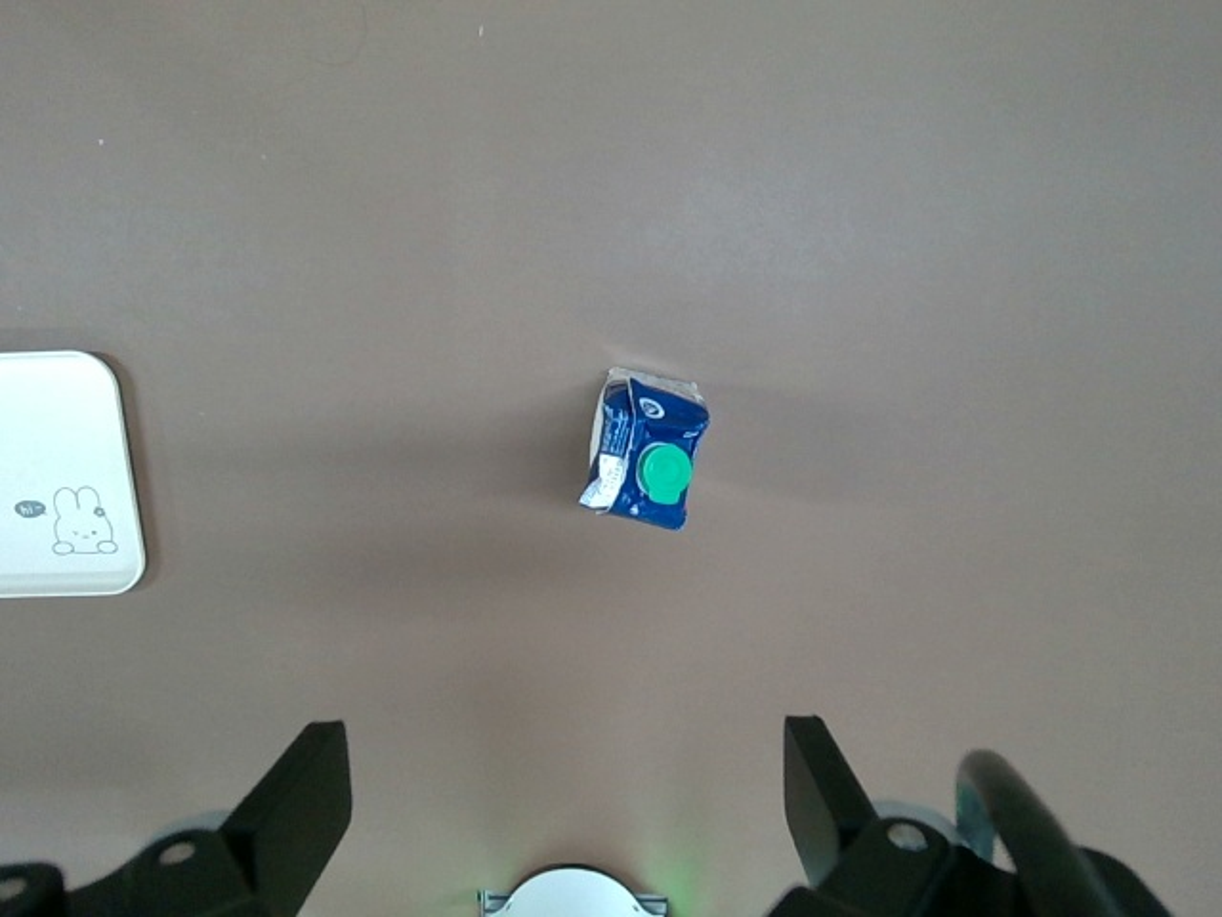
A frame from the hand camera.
<question>Find the cartoon animal drawing in the camera frame (x right, y down, z forward) and report its coordinates in cm.</question>
<answer>(-48.1, 5.9, 66.2)</answer>
